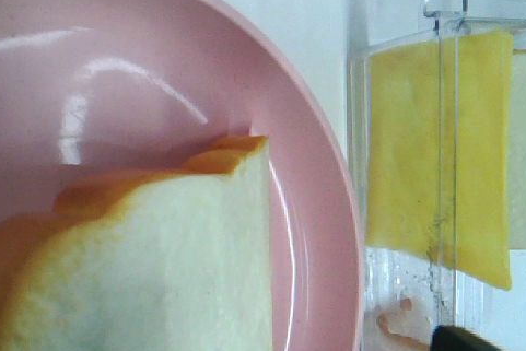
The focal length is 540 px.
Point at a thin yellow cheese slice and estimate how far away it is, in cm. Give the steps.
Position in the image: (436, 191)
Opposite edges: (438, 261), (440, 44)
Size in the image = √((440 - 438)² + (261 - 44)²) = 217 px
Actual size ≈ 8.2 cm
Depth = focal length × actual size / size in the image = 540 × 8.2 / 217 = 20.4 cm
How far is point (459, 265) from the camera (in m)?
0.207
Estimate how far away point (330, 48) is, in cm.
22.7
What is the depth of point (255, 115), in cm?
18.3
